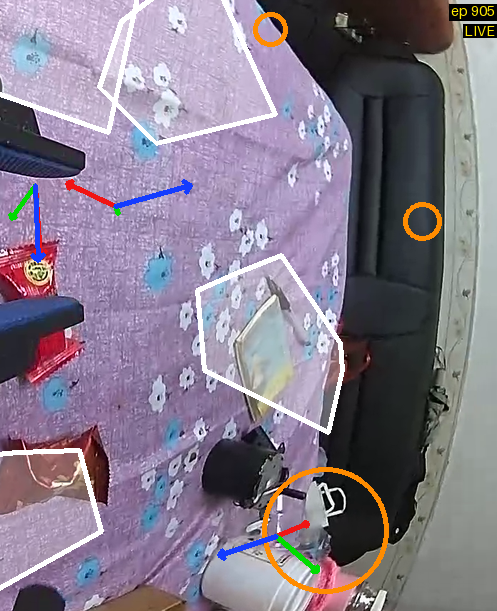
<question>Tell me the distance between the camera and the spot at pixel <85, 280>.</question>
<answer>~9.2 inches</answer>
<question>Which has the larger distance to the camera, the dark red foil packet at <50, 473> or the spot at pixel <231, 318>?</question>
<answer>The spot at pixel <231, 318></answer>
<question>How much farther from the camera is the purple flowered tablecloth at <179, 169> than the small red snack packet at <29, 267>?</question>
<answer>~3.9 inches</answer>
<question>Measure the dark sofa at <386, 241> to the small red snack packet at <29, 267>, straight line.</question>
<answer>~51.5 inches</answer>
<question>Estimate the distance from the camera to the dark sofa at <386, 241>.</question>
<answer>~53.5 inches</answer>
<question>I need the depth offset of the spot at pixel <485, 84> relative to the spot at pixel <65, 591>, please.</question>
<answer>~46.2 inches</answer>
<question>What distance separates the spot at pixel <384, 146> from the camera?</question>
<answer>~53.4 inches</answer>
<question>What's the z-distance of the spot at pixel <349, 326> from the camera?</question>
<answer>~52.6 inches</answer>
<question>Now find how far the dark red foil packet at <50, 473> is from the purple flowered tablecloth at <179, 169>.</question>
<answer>~8.2 inches</answer>
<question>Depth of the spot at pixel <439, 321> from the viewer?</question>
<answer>~59.6 inches</answer>
